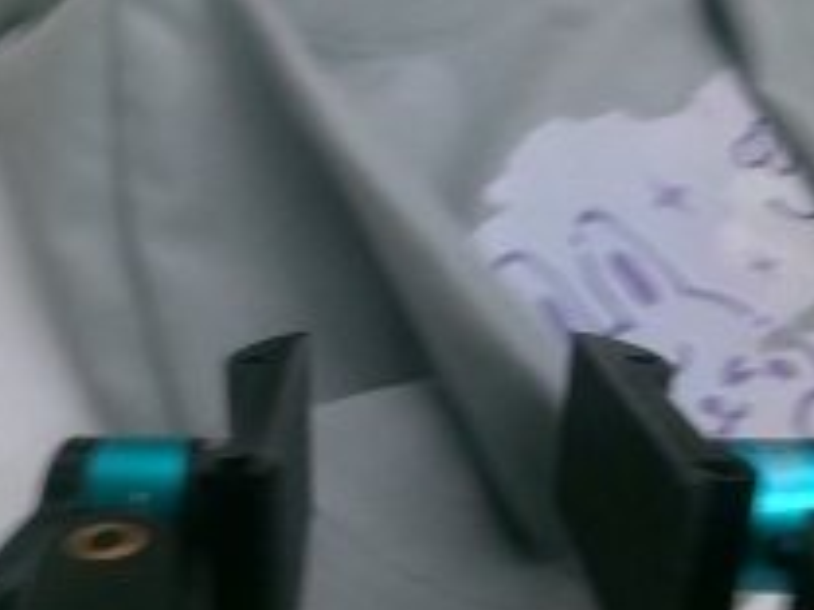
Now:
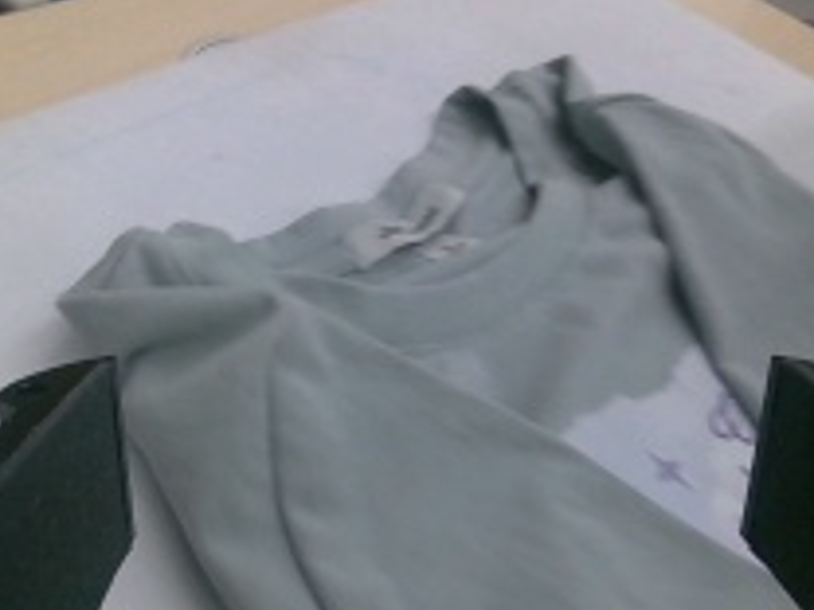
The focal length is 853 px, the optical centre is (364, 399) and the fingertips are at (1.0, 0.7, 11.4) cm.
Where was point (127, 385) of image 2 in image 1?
out of view
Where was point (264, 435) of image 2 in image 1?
[106, 87]
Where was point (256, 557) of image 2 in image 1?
[84, 236]
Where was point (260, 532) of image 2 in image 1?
[93, 207]
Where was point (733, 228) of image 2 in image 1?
out of view
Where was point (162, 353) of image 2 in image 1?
[30, 20]
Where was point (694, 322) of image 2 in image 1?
[730, 39]
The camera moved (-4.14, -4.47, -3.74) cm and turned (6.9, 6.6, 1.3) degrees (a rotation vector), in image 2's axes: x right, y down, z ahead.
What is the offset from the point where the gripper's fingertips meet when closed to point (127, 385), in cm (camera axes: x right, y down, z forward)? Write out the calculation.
Same point in image 1: out of view, so can't triangulate
Depth by eye ~ 20.9 cm
Right of the camera = (x - centre x) * depth / focal length = (127 - 364) * 20.9 / 853 = -5.8 cm
Down from the camera = (y - centre y) * depth / focal length = (385 - 399) * 20.9 / 853 = -0.3 cm
Offset = (right, down, depth) - fingertips = (-5.8, -0.3, 20.9) - (1.0, 0.7, 11.4) = (-6.8, -1.0, 9.5) cm
Is that point where the fingertips would close? no
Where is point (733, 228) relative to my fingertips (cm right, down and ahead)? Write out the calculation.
Same point in image 1: out of view, so can't triangulate
Depth by eye ~ 30.2 cm
Right of the camera = (x - centre x) * depth / focal length = (733 - 364) * 30.2 / 853 = 13.1 cm
Down from the camera = (y - centre y) * depth / focal length = (228 - 399) * 30.2 / 853 = -6.1 cm
Offset = (right, down, depth) - fingertips = (13.1, -6.1, 30.2) - (1.0, 0.7, 11.4) = (12.1, -6.8, 18.8) cm
Is that point where the fingertips would close? no
